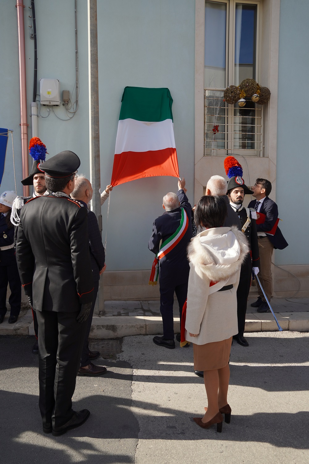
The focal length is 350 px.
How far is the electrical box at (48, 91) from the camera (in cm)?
464.9
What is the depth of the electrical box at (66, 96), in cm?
470.2
